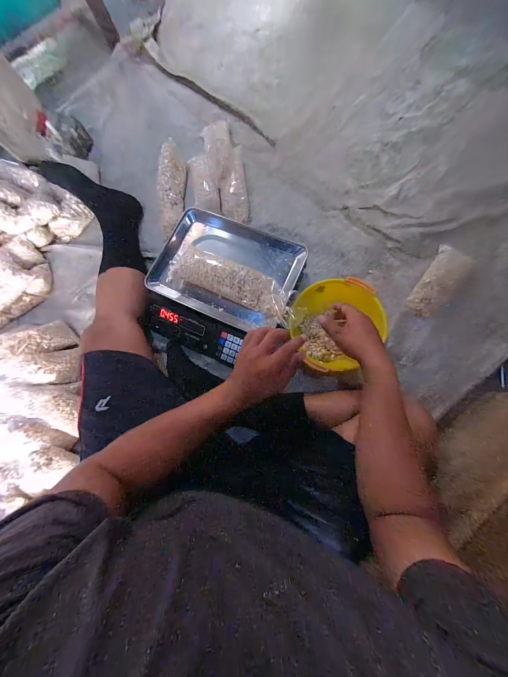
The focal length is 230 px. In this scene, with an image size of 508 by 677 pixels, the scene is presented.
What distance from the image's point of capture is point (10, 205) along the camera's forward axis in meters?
0.658

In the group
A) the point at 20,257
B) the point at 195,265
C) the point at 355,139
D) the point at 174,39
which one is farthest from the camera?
the point at 174,39

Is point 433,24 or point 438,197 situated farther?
point 433,24

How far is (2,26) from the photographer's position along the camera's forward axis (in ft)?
2.490

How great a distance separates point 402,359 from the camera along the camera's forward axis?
576 mm

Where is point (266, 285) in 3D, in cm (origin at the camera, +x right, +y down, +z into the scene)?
(2.7, -11.5, 50.0)

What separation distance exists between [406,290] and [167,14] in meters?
1.403

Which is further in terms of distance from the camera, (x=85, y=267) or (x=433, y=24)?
(x=433, y=24)

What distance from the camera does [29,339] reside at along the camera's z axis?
0.591 m

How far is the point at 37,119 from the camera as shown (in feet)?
2.464

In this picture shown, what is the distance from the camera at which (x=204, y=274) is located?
1.660ft

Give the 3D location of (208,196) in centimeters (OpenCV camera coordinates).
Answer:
(-13.2, -41.3, 67.0)

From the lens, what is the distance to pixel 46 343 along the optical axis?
0.601 metres

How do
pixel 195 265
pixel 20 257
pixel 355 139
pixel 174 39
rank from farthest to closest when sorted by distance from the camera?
pixel 174 39 > pixel 355 139 > pixel 20 257 > pixel 195 265

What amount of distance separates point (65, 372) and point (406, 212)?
3.394ft

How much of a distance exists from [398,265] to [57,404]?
935 mm

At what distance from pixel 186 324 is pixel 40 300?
1.621 feet

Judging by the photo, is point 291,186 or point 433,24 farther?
point 433,24

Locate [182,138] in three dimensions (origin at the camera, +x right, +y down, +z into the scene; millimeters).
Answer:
(-240, -669, 772)

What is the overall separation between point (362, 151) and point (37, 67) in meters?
1.339

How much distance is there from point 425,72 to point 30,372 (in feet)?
5.194

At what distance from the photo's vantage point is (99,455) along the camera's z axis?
317 millimetres

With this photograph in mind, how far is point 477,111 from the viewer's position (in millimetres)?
762
